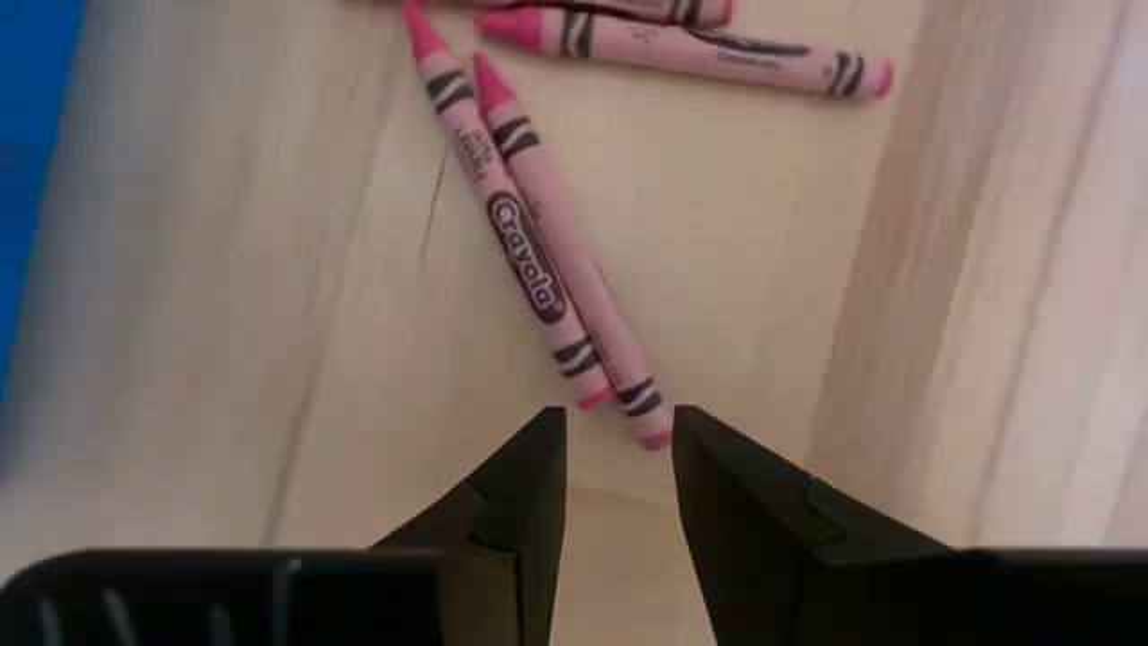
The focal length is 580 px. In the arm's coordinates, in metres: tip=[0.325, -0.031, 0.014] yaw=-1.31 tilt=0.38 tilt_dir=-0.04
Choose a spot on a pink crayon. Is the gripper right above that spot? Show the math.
Pink crayon: pixel (643, 404)
Where the gripper would land: (607, 411)
Gap right in the picture ≈ 0.008 m
Gap up in the picture ≈ 0.001 m
Picture right, in the arm's axes = (cos(yaw), sin(yaw)) = (cos(-1.31), sin(-1.31)) = (0.258, -0.966)
Picture up, in the arm's axes = (-sin(yaw), cos(yaw)) = (0.966, 0.258)
Move = gap right * picture right + gap up * picture up = 0.008 * (0.258, -0.966) + 0.001 * (0.966, 0.258) = (0.003, -0.007) m
Goal = tip + move = (0.325, -0.031) + (0.003, -0.007) = (0.328, -0.038) m
Length of the move = sqrt(0.003^2 + (-0.007)^2) = 0.008 m
Lined up (within 0.02 m)? 0.008 < 0.02, so yes
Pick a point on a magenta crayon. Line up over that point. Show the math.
Magenta crayon: pixel (571, 34)
Where the gripper would land: (607, 411)
Gap right in the picture ≈ -0.009 m
Gap up in the picture ≈ 0.080 m
Picture right, in the arm's axes = (cos(yaw), sin(yaw)) = (cos(-1.31), sin(-1.31)) = (0.258, -0.966)
Picture up, in the arm's axes = (-sin(yaw), cos(yaw)) = (0.966, 0.258)
Move = gap right * picture right + gap up * picture up = -0.009 * (0.258, -0.966) + 0.080 * (0.966, 0.258) = (0.075, 0.029) m
Goal = tip + move = (0.325, -0.031) + (0.075, 0.029) = (0.400, -0.002) m
Length of the move = sqrt(0.075^2 + 0.029^2) = 0.080 m
Lined up already (within 0.02 m)? 0.080 >= 0.02, so no
